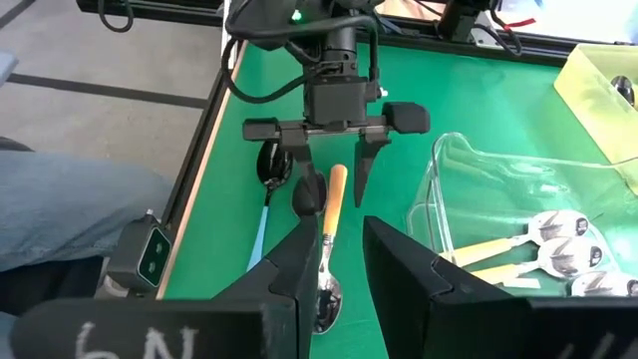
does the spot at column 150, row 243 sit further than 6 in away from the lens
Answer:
Yes.
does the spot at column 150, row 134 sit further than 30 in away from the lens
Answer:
Yes.
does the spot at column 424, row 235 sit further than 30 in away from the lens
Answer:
No.
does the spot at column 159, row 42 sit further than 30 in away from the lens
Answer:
Yes.
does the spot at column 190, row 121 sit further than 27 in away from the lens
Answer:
Yes.
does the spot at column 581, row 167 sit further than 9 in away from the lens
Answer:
Yes.
